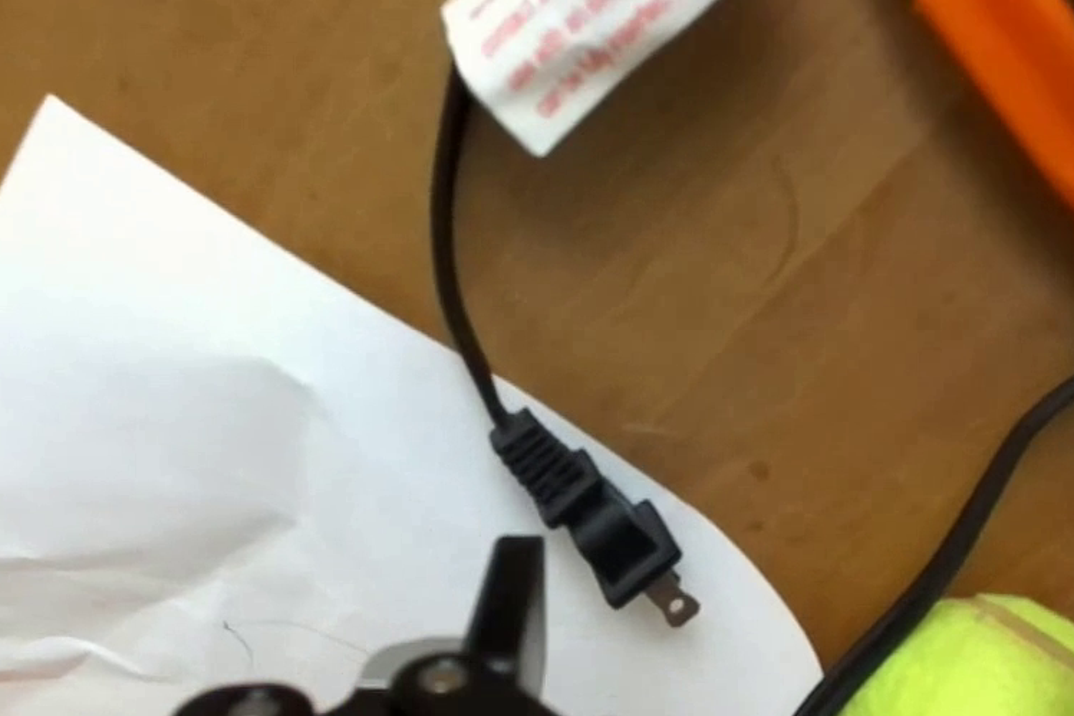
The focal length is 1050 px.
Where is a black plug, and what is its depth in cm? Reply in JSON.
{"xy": [628, 547], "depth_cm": 22.0}
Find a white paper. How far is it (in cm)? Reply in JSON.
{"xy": [194, 497], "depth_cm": 23.9}
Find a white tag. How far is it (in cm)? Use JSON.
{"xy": [570, 6], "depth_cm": 15.4}
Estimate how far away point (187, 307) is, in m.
0.213
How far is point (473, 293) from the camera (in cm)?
21.1
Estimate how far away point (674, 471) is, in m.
0.231
